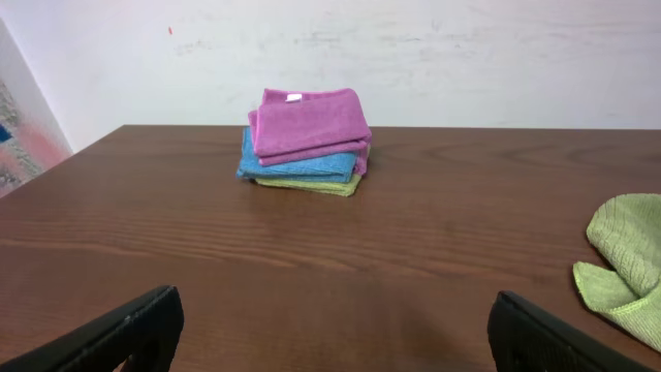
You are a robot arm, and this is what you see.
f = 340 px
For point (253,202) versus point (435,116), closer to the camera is point (253,202).
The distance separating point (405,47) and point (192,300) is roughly 49.7 cm.
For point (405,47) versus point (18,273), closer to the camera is point (18,273).
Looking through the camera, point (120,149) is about 60.4 cm away.
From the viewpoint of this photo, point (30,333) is 28.8 cm away.
